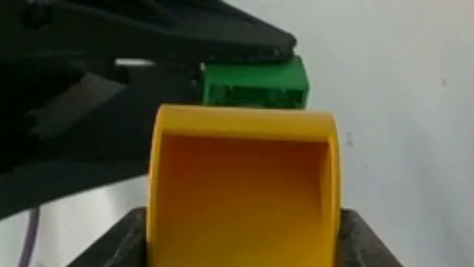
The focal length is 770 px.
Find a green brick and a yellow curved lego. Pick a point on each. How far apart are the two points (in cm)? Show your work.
Green brick: at (256, 84), depth ≈ 22.4 cm
Yellow curved lego: at (240, 240), depth ≈ 13.1 cm
Offset across the image ≈ 3.2 cm
Depth offset = 22.4 − 13.1 = 9.3 cm
Distance = √(offset across the image² + depth offset²) = √(3.2² + 9.3²) = 9.8 cm
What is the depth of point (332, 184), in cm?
13.1
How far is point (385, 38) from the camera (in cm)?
41.3
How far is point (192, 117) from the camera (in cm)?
13.4
